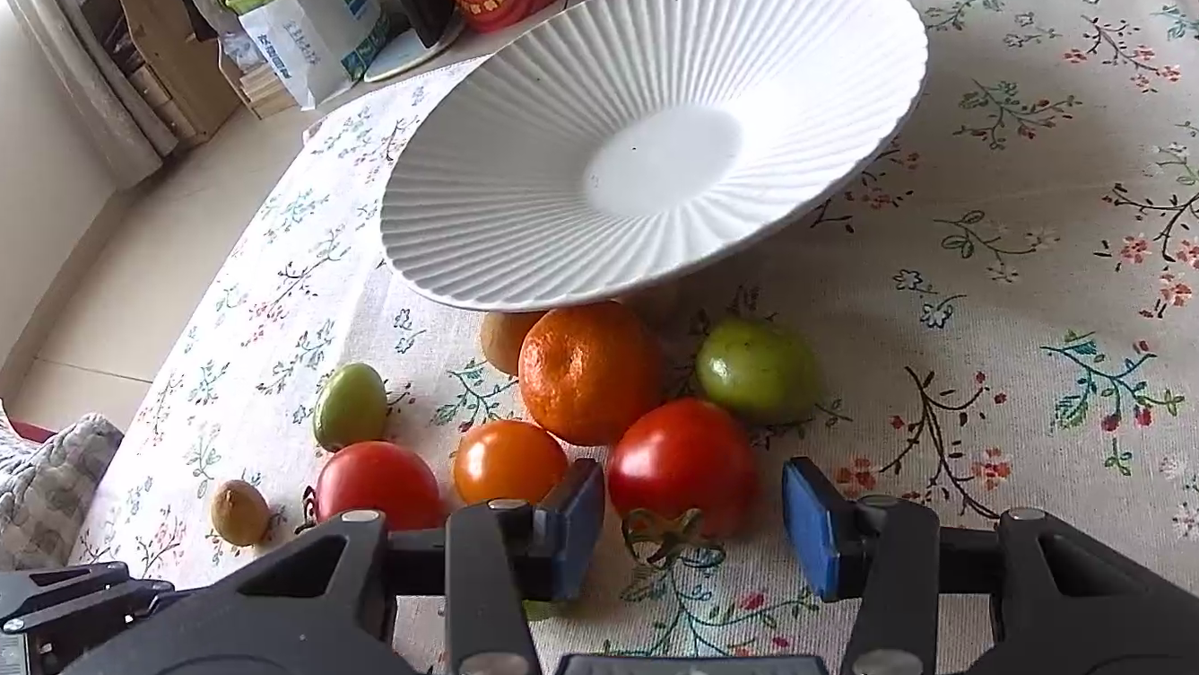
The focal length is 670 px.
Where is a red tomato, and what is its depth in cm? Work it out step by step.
Location: (682, 468)
Edges: (611, 455), (759, 476)
Apparent size = sqrt((759 - 611)**2 + (476 - 455)**2) = 149 px
Physical size ~ 3.5 cm
Depth = focal length * physical size / apparent size = 670 * 3.5 / 149 = 15.7 cm
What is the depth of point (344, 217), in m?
0.328
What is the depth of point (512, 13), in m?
1.215
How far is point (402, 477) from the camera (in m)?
0.177
